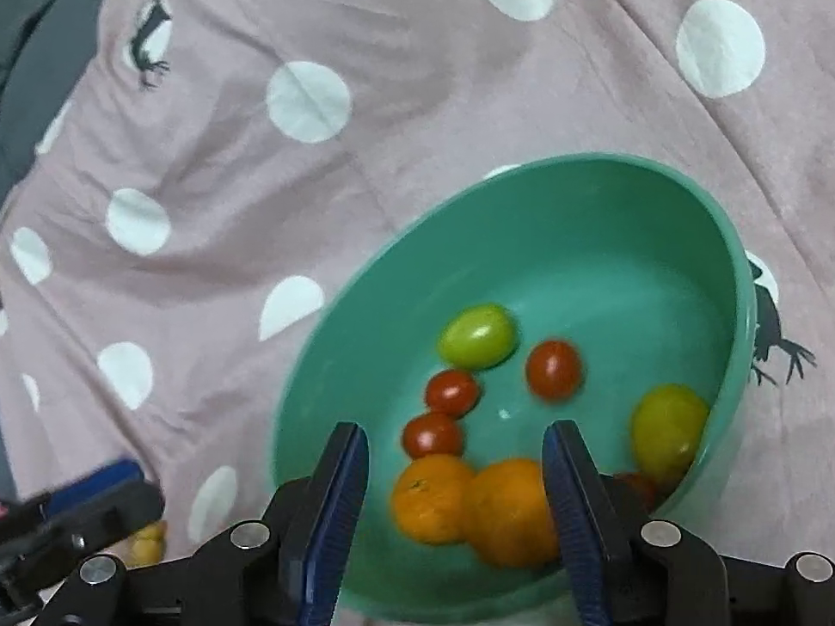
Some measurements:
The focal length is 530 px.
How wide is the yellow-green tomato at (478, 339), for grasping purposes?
4.3 cm.
